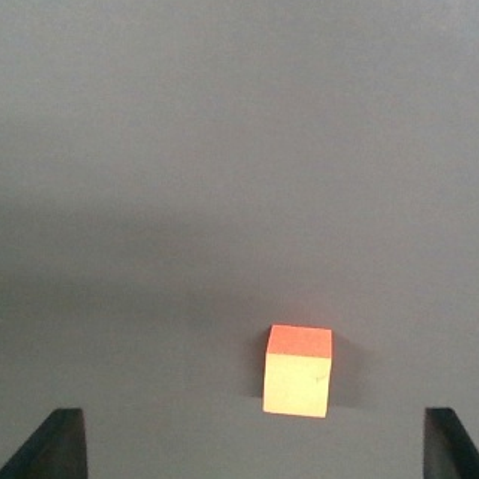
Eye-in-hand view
(1) Teleop here, how wide is the orange block so I can set the jaws (millimetres)? A rough figure will do. Number only.
Solution: 57
(2) How long is the orange block from one end to the other (millimetres)? A rough figure will do. Number only.
Solution: 82
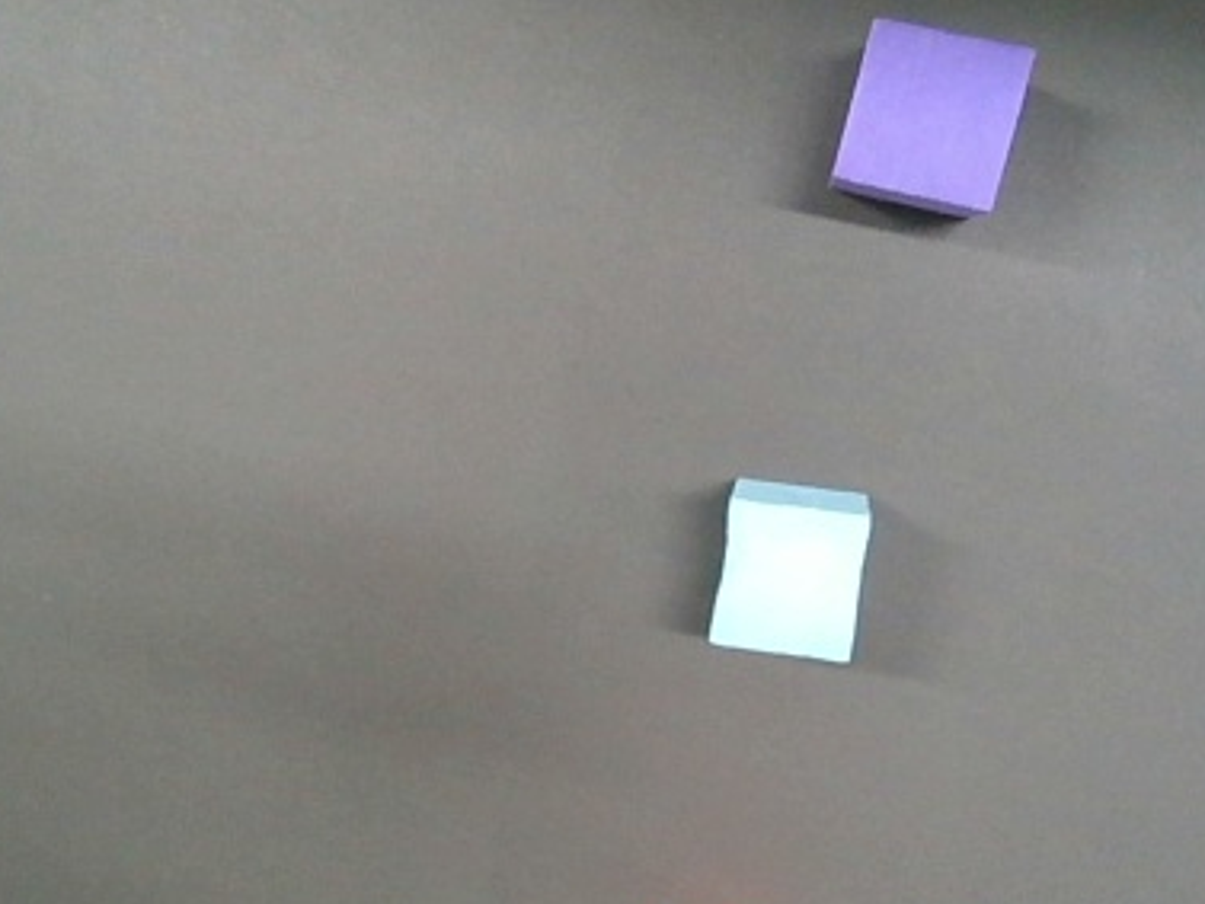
(3) Teleop here, how wide is the purple block so I can set the jaws (millimetres)? A rough figure will do. Number only.
Solution: 60
